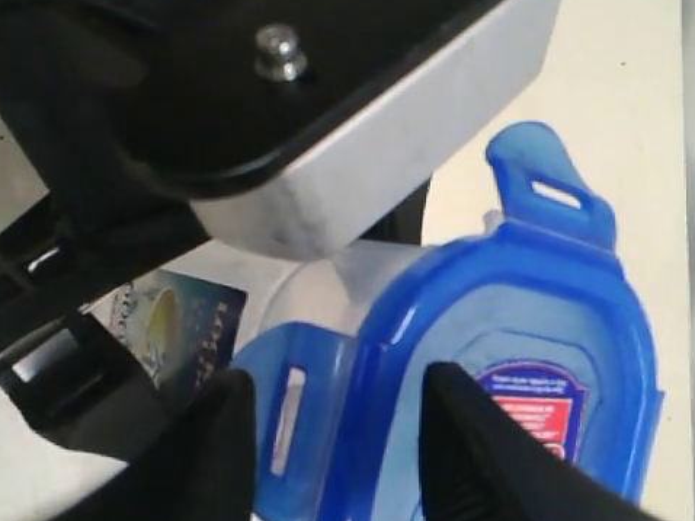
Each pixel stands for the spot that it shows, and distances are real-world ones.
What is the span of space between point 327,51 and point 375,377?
0.054 metres

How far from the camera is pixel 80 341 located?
0.137m

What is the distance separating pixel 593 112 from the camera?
371 millimetres

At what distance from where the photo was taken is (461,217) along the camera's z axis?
33.0 cm

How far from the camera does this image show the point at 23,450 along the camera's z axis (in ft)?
0.766

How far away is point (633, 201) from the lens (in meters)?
0.403

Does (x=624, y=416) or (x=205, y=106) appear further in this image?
(x=624, y=416)

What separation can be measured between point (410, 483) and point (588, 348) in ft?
0.157

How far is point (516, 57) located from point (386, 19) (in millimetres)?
23

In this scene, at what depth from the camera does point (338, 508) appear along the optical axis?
11.2cm

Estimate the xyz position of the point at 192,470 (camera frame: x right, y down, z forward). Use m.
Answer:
(-0.018, 0.024, 0.082)

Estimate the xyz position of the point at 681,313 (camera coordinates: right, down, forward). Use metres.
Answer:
(0.203, 0.032, 0.452)

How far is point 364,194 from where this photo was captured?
83 millimetres

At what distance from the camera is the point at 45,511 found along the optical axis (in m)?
0.241

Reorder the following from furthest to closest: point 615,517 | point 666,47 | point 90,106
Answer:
point 666,47
point 90,106
point 615,517

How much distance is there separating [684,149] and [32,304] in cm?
39.5

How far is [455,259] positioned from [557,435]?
0.153ft

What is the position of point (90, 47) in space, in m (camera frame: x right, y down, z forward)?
(-0.036, -0.030, 0.099)

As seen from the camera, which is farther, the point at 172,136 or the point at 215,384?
the point at 215,384

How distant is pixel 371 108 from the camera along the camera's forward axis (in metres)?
0.076

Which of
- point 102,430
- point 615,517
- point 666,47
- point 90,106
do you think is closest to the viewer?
point 615,517

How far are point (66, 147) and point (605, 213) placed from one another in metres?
0.104

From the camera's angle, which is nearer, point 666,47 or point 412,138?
point 412,138
